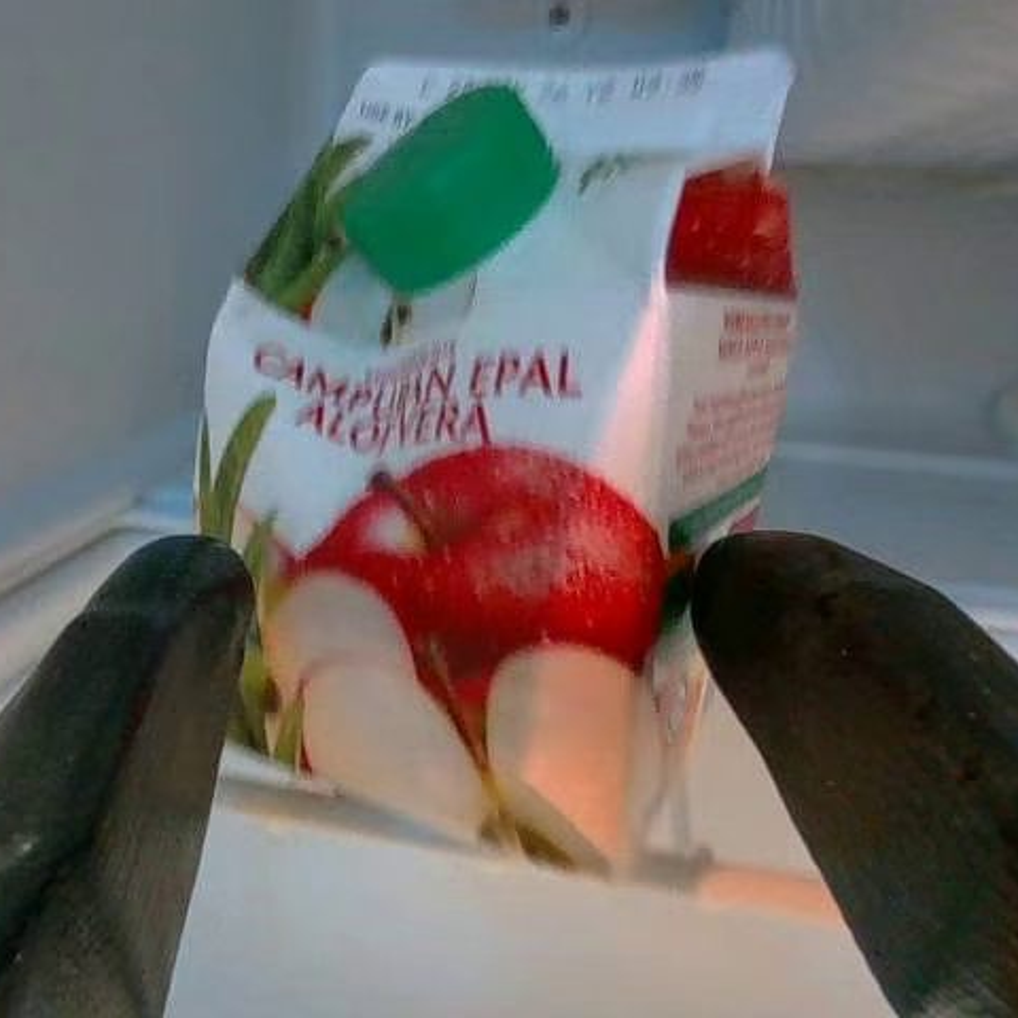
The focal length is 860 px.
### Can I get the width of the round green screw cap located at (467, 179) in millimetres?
roughly 27 millimeters

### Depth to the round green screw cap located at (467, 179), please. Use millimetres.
roughly 105 millimeters

